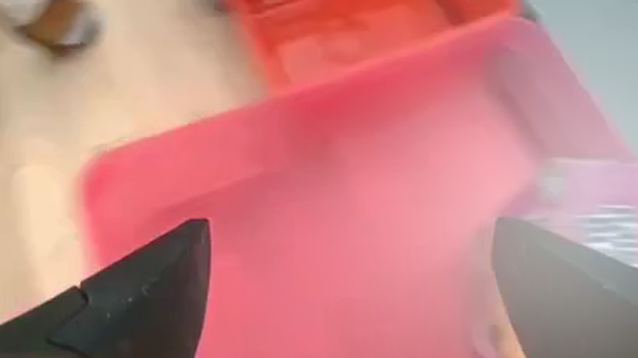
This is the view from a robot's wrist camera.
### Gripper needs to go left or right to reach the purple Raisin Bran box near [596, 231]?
The answer is right.

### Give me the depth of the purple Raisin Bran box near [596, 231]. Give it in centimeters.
About 17.9 cm.

